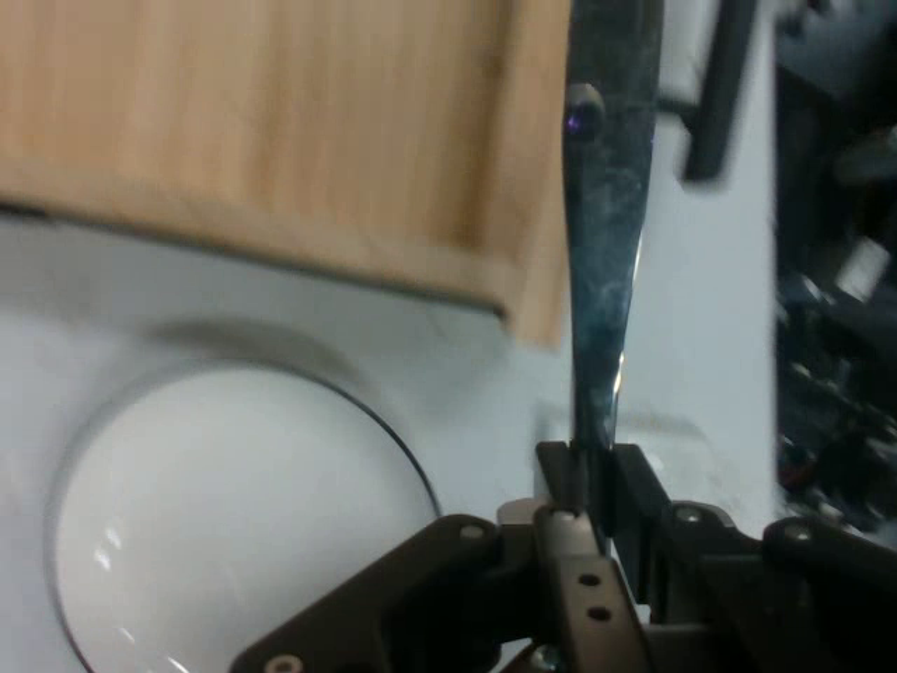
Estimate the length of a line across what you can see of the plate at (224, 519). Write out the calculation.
Physical size ≈ 16.1 cm
Edge pixels: (64, 622), (355, 407)
Apparent size = √((355 − 64)² + (622 − 407)²) = 362 px
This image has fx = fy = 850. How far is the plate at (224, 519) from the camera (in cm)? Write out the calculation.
Depth = focal length × physical size ÷ apparent size = 850 × 16.1 ÷ 362 = 37.8 cm
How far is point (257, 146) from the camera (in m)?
0.379
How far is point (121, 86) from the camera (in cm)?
37.8
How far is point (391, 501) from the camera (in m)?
0.391
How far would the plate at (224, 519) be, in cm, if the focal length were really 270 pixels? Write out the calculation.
Depth = focal length × physical size ÷ apparent size = 270 × 16.1 ÷ 362 = 12.0 cm
